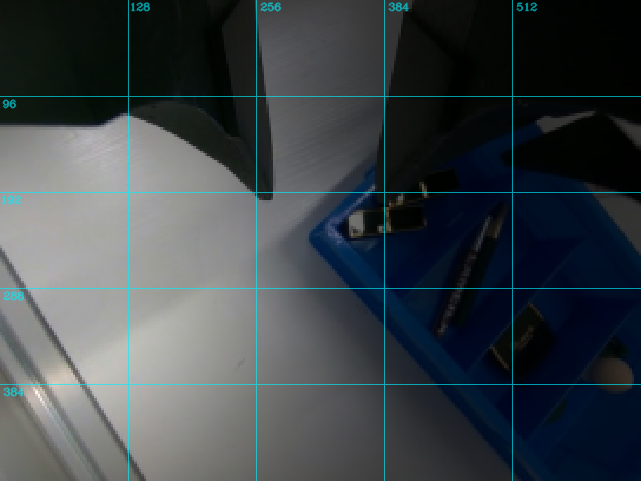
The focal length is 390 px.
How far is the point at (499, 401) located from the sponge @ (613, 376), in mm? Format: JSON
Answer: {"estimate_mm": 104}
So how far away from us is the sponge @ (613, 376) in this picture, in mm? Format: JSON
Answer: {"estimate_mm": 360}
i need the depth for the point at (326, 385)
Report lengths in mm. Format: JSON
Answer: {"estimate_mm": 357}
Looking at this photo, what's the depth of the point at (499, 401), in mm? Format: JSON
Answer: {"estimate_mm": 380}
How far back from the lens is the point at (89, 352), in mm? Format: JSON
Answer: {"estimate_mm": 319}
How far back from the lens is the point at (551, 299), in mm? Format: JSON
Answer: {"estimate_mm": 402}
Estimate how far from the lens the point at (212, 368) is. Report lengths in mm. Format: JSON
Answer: {"estimate_mm": 338}
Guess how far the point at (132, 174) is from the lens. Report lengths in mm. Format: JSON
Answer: {"estimate_mm": 335}
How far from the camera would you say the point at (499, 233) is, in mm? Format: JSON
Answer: {"estimate_mm": 382}
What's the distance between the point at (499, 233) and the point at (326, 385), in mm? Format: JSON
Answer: {"estimate_mm": 220}
